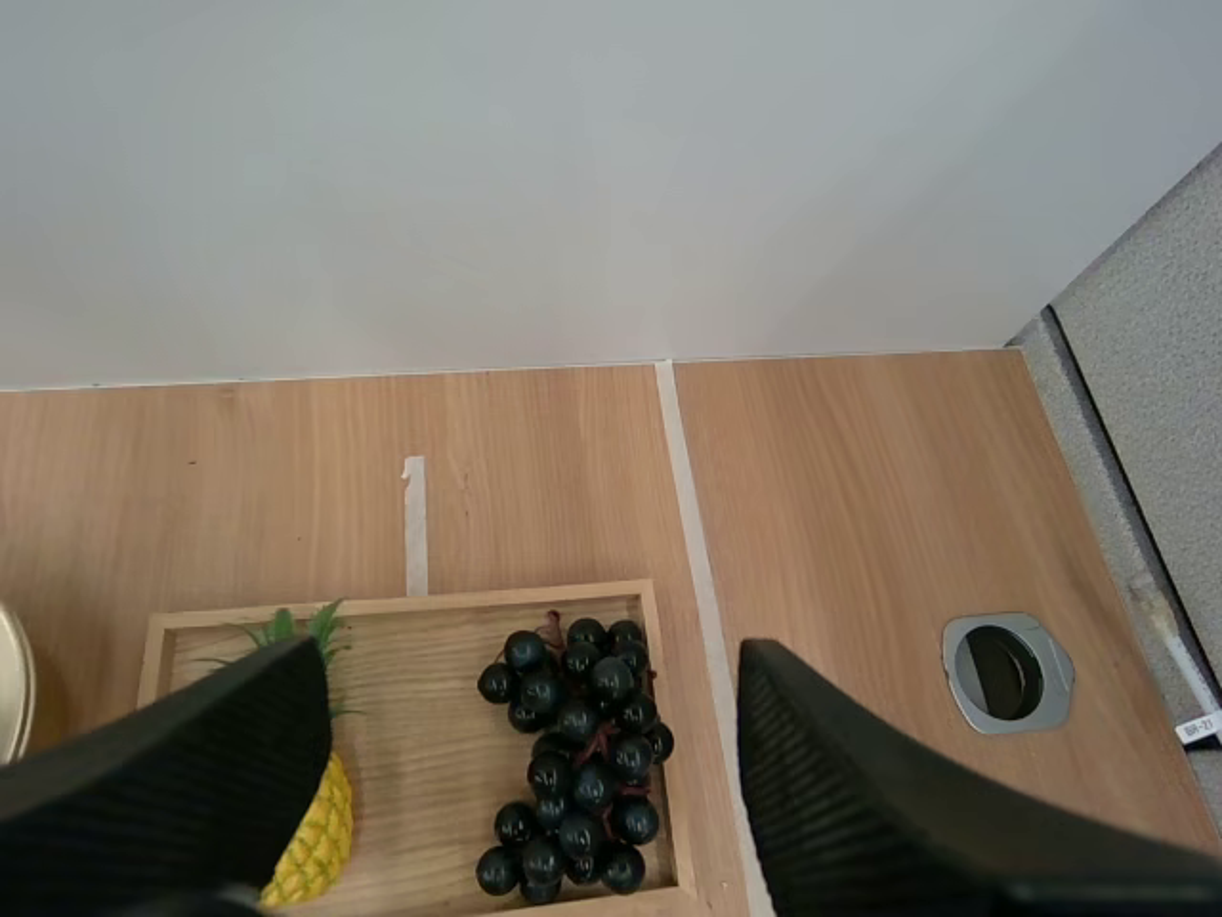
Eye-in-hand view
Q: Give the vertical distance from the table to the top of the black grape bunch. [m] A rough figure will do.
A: 0.06 m
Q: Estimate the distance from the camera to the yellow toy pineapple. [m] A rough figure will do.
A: 0.31 m
